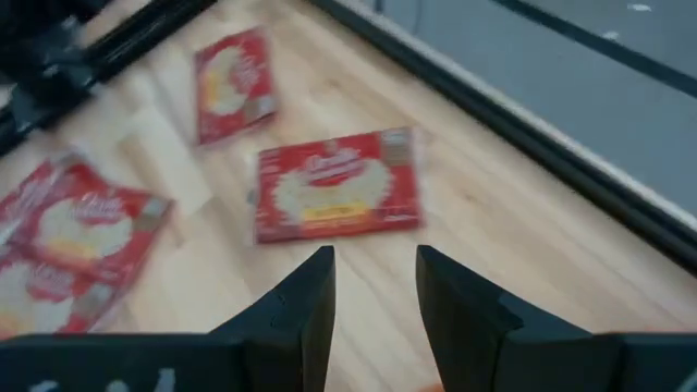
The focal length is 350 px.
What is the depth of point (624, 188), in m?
0.285
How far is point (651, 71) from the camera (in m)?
1.292
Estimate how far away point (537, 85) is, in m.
1.384
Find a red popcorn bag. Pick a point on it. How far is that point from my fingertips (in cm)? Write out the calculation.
Where the fingertips would meet: pixel (380, 258), depth ≈ 10.9 cm
Red popcorn bag: pixel (338, 184), depth ≈ 34.6 cm
Forward = object depth - fingertip depth = 34.6 - 10.9 = 23.7 cm
Right of the fingertips ≈ -1.8 cm
Down from the fingertips ≈ -3.2 cm
Total distance = √(forward² + right² + down²) = √(23.7² + (-1.8)² + (-3.2)²) = 24.0 cm
